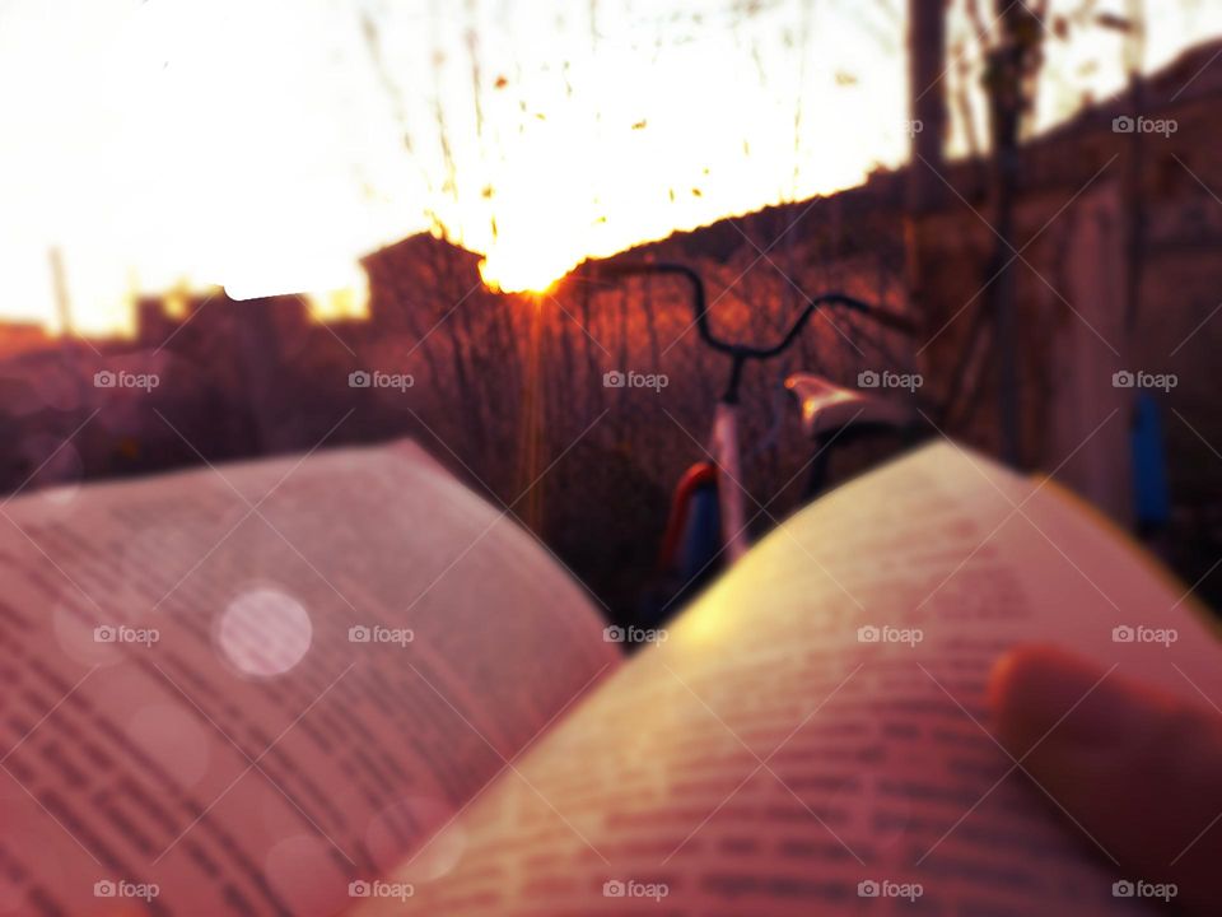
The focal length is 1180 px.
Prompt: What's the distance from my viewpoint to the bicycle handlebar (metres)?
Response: 2.21

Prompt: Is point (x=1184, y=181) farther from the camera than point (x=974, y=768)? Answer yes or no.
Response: yes

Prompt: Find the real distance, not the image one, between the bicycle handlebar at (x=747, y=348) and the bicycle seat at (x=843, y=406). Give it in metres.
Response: 0.21

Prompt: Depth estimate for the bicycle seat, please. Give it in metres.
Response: 2.19

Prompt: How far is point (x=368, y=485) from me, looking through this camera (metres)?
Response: 2.32

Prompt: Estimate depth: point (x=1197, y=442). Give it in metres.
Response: 2.20

